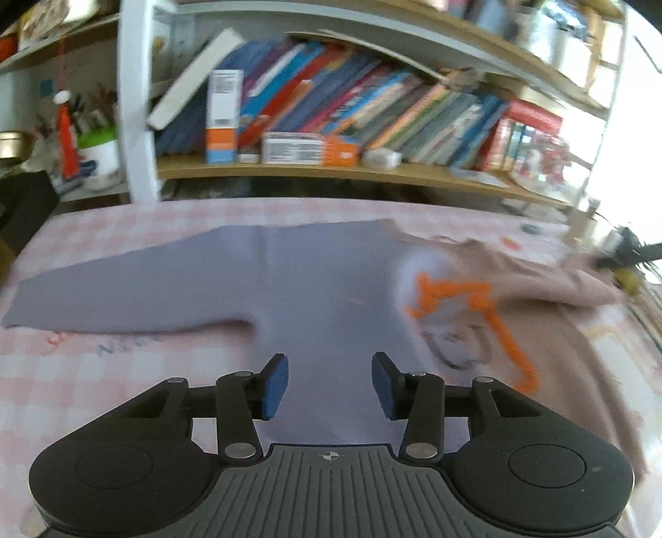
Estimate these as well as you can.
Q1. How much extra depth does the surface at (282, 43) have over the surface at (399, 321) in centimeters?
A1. 10.0 cm

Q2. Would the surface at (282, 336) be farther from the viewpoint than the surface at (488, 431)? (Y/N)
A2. Y

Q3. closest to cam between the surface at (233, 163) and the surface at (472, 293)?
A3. the surface at (472, 293)

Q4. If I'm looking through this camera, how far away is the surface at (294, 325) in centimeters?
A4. 23.9 cm

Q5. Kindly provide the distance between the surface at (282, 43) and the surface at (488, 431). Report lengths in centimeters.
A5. 51.3 cm

